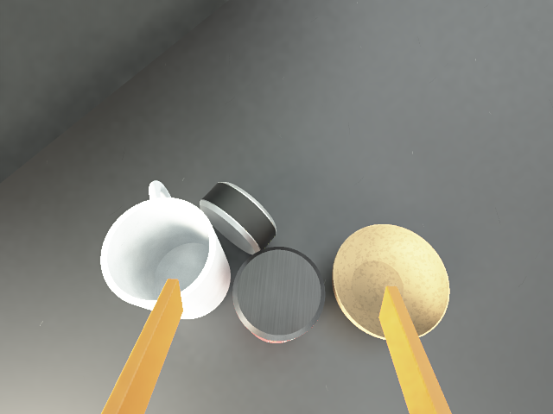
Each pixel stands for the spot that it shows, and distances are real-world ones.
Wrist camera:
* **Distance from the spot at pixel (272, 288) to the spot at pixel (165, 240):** 149 mm
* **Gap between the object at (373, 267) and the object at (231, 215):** 66 mm
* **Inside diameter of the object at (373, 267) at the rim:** 113 mm
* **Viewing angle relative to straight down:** 24 deg
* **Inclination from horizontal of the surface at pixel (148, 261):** 89 deg
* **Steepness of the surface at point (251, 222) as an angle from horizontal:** 34 deg
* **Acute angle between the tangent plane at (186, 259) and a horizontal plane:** 0 deg
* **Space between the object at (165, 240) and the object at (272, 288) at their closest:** 19 mm
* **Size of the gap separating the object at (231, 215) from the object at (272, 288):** 16 mm
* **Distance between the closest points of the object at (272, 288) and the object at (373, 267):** 21 mm
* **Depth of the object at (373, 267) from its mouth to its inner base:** 44 mm
